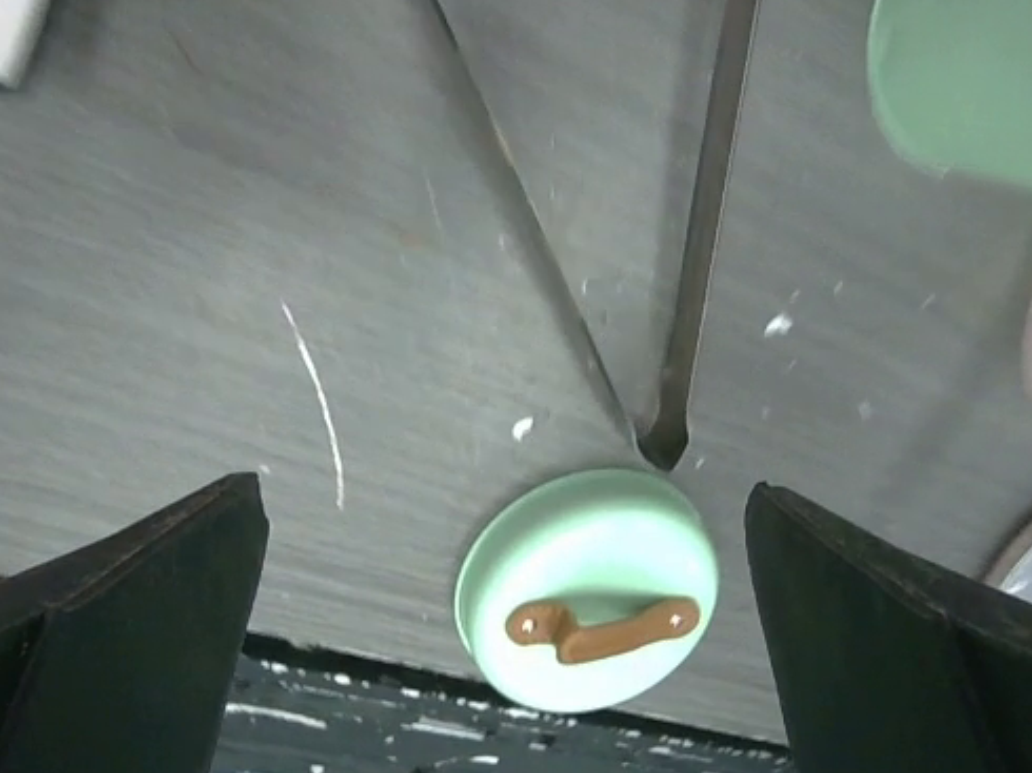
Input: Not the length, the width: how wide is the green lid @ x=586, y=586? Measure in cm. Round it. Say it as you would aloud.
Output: ten centimetres
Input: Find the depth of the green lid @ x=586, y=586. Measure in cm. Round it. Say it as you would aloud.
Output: thirty-two centimetres
